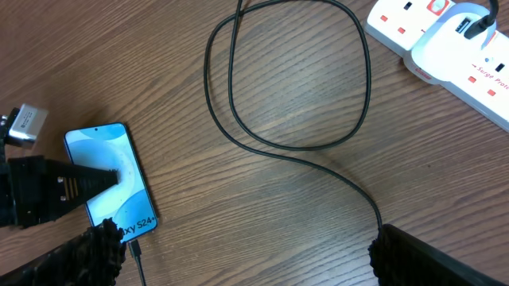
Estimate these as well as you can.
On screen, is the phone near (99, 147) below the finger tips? No.
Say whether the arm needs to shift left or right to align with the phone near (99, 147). For the phone, it's left.
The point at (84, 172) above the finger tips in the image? Yes.
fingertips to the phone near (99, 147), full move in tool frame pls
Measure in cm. Move 20.5 cm left, 7.7 cm down and 23.5 cm forward.
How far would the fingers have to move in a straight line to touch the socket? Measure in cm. Approximately 29.6 cm.
